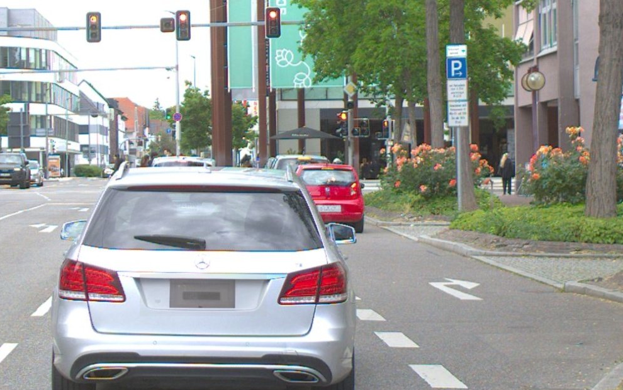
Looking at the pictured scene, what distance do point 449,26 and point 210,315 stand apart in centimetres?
4580

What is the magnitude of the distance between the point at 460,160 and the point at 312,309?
41868mm

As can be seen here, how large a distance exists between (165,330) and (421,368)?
449 centimetres

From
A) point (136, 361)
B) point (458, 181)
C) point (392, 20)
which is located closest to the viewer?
point (136, 361)

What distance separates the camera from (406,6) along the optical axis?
60.7 meters

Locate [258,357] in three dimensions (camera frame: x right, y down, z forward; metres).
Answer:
(-0.29, 0.89, 11.89)

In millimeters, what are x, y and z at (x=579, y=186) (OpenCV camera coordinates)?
(4633, -146, 37623)

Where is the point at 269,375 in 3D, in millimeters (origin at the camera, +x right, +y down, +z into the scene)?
(-231, 986, 11892)

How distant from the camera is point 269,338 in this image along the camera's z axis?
1198cm

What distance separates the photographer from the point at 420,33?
60.3m

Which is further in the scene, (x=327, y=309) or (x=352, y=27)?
(x=352, y=27)

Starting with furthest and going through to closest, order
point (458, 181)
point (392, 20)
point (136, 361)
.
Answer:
point (392, 20)
point (458, 181)
point (136, 361)

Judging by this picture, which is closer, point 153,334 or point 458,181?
point 153,334

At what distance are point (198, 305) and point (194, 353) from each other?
0.32 meters

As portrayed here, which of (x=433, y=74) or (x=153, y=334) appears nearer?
(x=153, y=334)

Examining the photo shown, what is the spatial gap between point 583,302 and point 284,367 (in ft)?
39.9

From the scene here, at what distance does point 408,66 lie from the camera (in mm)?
60246

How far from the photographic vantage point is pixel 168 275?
12.0 m

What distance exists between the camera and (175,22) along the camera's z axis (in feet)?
242

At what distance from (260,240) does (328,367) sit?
2.67 ft

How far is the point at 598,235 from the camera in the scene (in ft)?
113

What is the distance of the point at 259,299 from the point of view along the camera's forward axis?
39.7ft

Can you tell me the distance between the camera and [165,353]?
38.9ft
